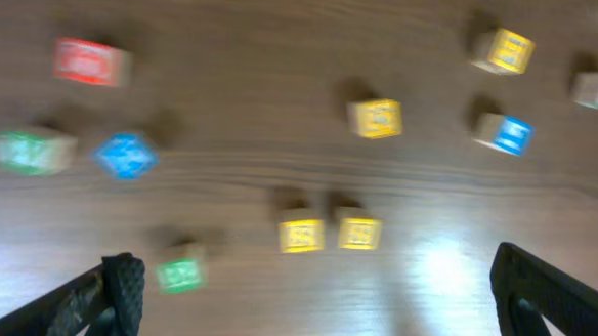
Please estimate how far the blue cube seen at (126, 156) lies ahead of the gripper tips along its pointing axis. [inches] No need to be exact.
7 in
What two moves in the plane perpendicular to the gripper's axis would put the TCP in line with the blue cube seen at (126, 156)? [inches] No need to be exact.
left by 6 in; down by 2 in
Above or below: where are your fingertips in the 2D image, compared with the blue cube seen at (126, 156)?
below
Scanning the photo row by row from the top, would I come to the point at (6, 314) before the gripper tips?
no
